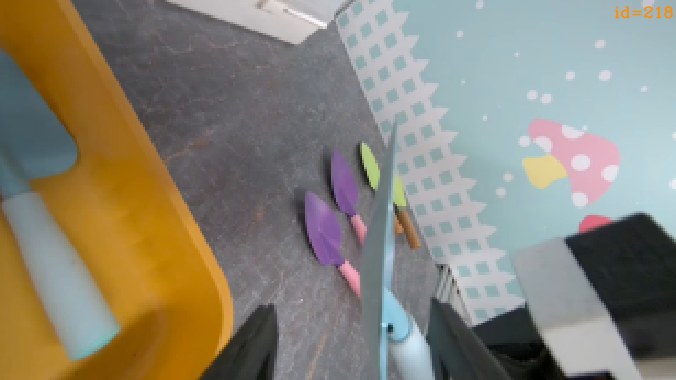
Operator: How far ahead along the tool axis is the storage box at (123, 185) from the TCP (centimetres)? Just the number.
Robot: 11.2
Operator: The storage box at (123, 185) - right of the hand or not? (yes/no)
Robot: No.
